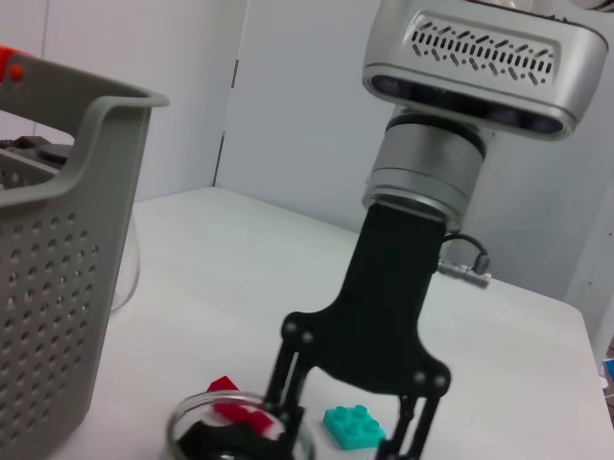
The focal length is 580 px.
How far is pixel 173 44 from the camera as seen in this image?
0.759m

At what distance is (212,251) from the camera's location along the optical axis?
2.238 feet

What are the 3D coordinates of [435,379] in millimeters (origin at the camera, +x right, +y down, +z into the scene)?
(63, 69, 274)

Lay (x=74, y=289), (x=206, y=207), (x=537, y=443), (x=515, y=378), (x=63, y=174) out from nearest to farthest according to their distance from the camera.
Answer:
1. (x=63, y=174)
2. (x=74, y=289)
3. (x=537, y=443)
4. (x=515, y=378)
5. (x=206, y=207)

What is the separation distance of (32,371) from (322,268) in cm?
47.3

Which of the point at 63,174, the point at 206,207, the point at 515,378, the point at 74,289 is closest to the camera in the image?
the point at 63,174

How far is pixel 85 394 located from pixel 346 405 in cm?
19.4

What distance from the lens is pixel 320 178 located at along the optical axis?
932 millimetres

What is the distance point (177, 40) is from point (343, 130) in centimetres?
28.3

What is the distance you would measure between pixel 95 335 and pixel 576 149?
0.750 metres

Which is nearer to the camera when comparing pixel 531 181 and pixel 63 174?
pixel 63 174

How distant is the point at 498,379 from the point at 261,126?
0.563 m

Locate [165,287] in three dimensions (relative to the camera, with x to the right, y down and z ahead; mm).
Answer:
(-129, 52, 557)

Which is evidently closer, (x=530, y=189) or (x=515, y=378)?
(x=515, y=378)

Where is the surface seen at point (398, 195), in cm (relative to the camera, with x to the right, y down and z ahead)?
(4.5, -1.8, 26.8)

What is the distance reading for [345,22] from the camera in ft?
2.854

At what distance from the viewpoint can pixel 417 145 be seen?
27.1 cm

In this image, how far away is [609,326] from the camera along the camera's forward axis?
1.654m

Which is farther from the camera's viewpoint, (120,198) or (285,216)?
(285,216)

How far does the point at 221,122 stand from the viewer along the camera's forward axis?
3.090ft

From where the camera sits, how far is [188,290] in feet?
1.854

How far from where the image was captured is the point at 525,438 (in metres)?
0.452

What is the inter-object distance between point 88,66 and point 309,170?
395 mm
